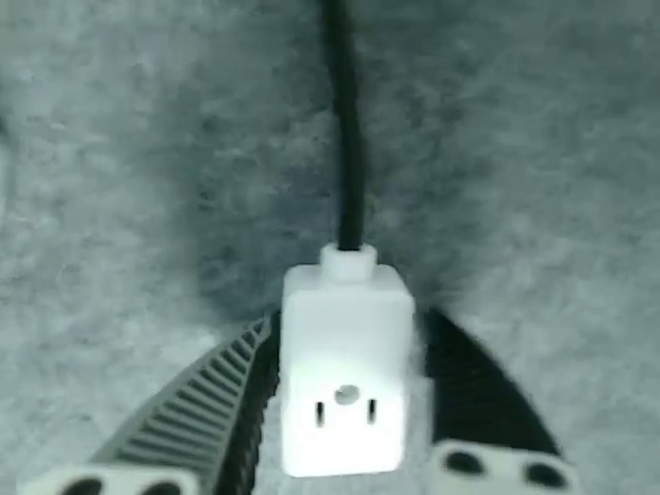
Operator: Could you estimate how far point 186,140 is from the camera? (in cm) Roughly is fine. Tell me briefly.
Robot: About 10 cm.
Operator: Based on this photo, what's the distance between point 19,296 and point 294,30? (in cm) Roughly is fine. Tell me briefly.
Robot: I'd say 9 cm.
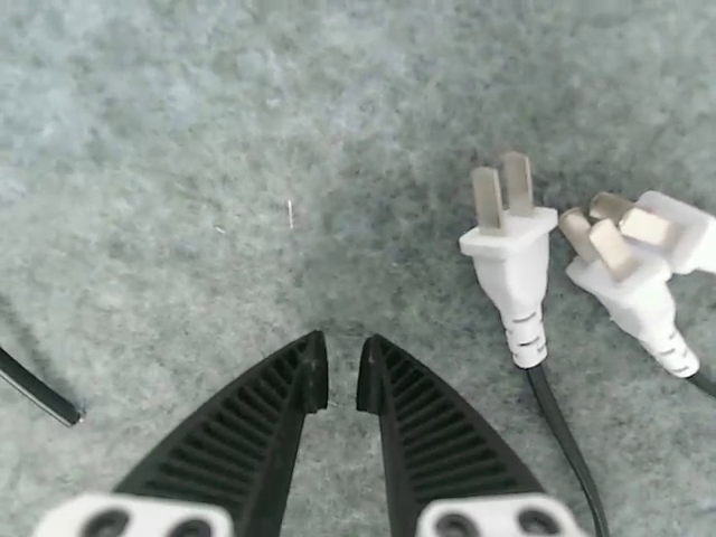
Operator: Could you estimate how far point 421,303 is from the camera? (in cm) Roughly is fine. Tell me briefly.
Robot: About 13 cm.
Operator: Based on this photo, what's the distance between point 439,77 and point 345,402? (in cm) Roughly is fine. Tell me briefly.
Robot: I'd say 9 cm.
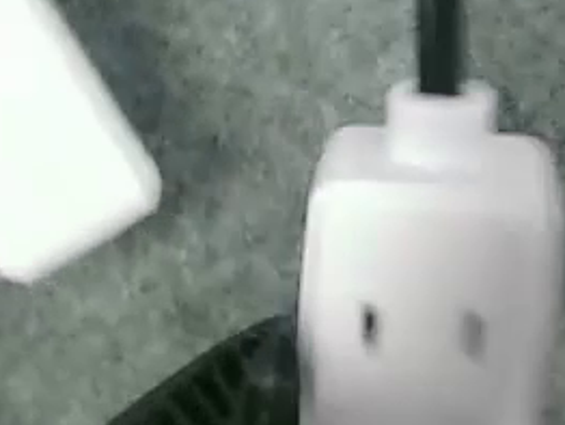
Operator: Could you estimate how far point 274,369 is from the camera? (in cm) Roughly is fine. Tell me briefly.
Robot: About 11 cm.
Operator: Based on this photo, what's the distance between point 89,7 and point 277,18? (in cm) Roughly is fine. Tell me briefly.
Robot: I'd say 3 cm.
